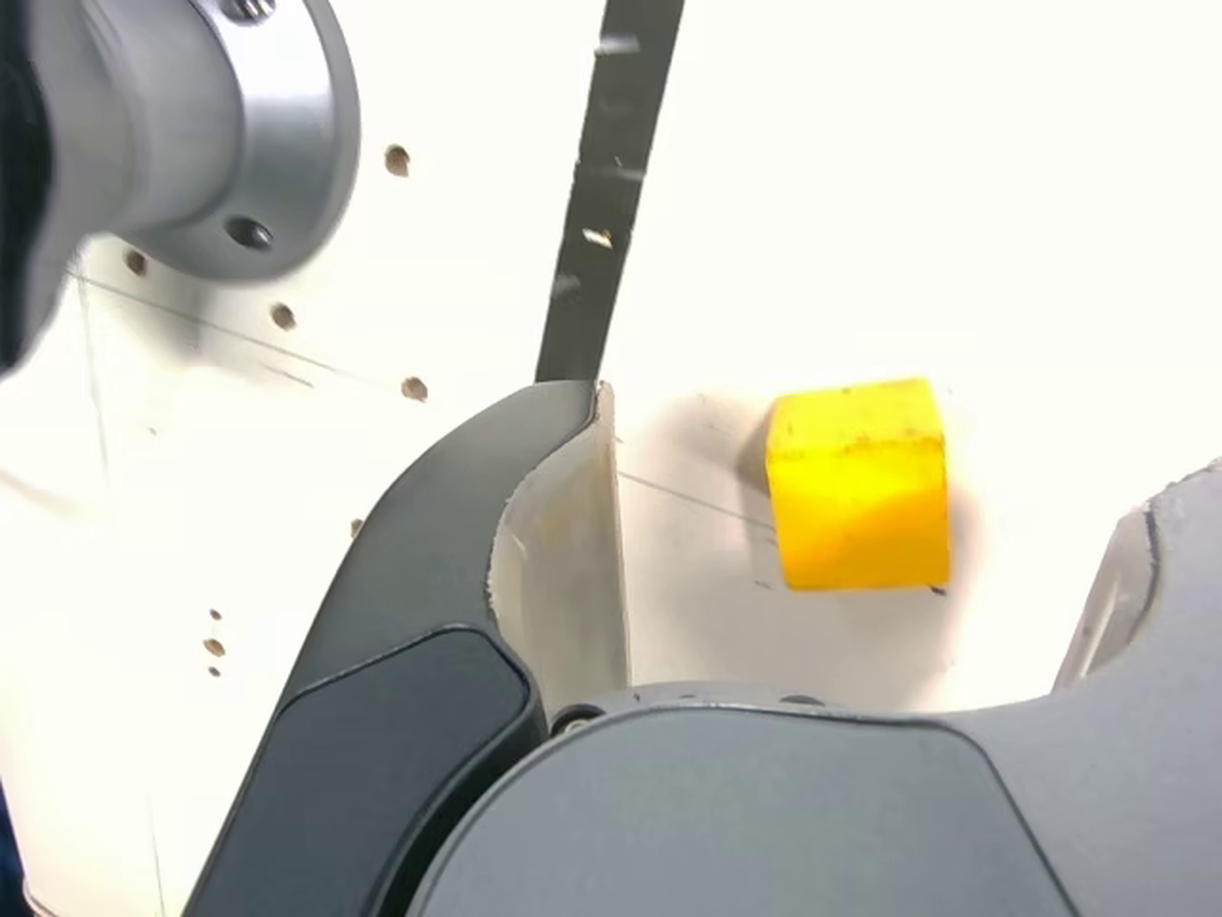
Query: Hey, how wide's the yellow cube? Roughly is fine.
Result: approx. 40 mm
Query: Depth reading at the yellow cube? Roughly is fine.
Result: approx. 174 mm
